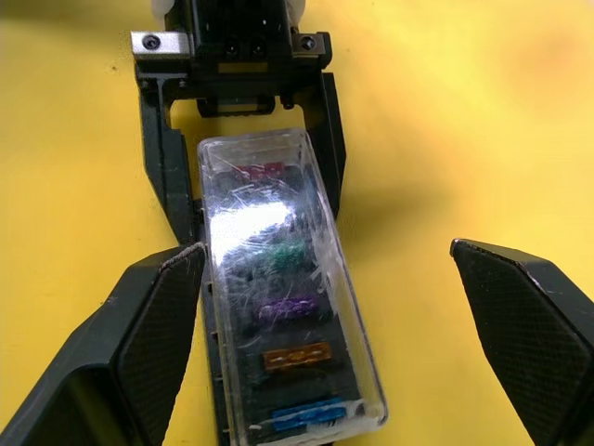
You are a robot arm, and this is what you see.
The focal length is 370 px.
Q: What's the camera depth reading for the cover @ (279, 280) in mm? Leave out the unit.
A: 117
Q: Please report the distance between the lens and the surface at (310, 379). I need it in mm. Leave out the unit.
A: 105
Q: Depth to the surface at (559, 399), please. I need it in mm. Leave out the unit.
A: 63
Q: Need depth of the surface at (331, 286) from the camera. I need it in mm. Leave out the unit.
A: 119
